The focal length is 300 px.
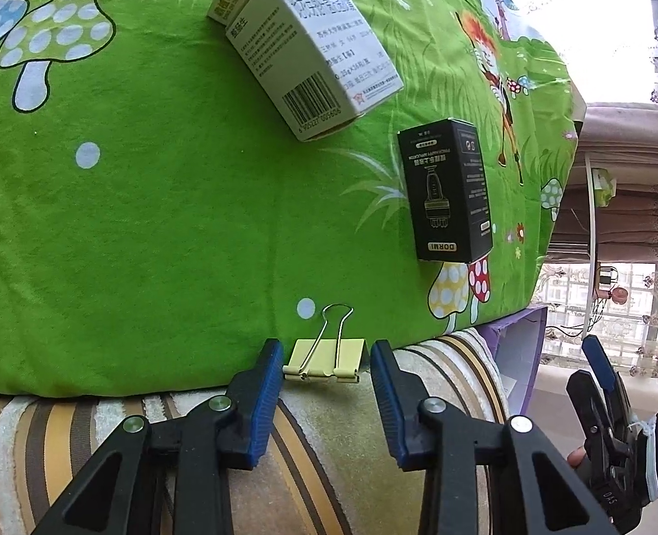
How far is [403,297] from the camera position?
180 mm

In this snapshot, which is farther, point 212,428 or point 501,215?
point 501,215

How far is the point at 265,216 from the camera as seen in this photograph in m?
0.121

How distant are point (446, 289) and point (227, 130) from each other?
0.181 meters

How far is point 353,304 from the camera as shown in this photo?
154 millimetres

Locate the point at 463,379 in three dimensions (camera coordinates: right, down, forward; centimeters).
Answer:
(8.7, 7.2, 16.8)

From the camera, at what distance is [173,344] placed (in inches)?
3.92

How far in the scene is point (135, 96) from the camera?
0.081m

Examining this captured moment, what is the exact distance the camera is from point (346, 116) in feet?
0.330

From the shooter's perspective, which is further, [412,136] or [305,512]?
[412,136]

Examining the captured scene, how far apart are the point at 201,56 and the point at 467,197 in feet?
0.491

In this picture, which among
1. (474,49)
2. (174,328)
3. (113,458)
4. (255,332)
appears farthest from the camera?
(474,49)

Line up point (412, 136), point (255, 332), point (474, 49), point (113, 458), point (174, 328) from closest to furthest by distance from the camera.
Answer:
point (113, 458) → point (174, 328) → point (255, 332) → point (412, 136) → point (474, 49)

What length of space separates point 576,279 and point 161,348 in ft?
6.332

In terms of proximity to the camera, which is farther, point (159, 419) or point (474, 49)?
point (474, 49)

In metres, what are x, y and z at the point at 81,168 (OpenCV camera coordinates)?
(-0.085, -0.035, 0.073)

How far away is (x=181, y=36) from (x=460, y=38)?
0.313m

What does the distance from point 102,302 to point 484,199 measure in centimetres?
20.2

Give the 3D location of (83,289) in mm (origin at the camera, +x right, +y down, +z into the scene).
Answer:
(-85, 7, 77)

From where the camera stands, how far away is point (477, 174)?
15.8 cm

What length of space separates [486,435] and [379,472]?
5.6cm

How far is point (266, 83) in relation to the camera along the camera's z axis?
11.0 cm

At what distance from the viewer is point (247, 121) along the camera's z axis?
0.366ft
